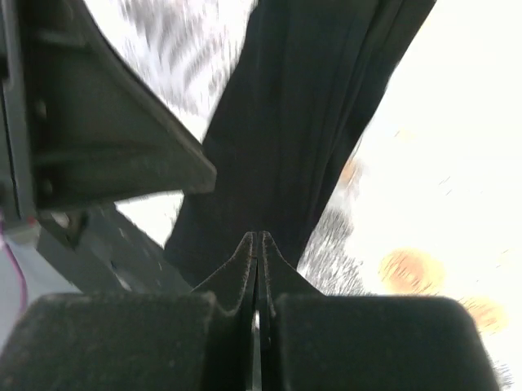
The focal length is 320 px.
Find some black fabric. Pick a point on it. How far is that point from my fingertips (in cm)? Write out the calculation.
Where the fingertips would meet: pixel (258, 240), depth ≈ 14.9 cm
Black fabric: pixel (303, 94), depth ≈ 19.5 cm
Forward = object depth - fingertip depth = 19.5 - 14.9 = 4.6 cm
Right of the fingertips ≈ 2.7 cm
Down from the fingertips ≈ -8.3 cm
Total distance = sqrt(forward^2 + right^2 + down^2) = sqrt(4.6^2 + 2.7^2 + (-8.3)^2) = 9.9 cm
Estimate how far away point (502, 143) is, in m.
0.16
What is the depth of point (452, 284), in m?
0.19
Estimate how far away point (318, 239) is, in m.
0.22
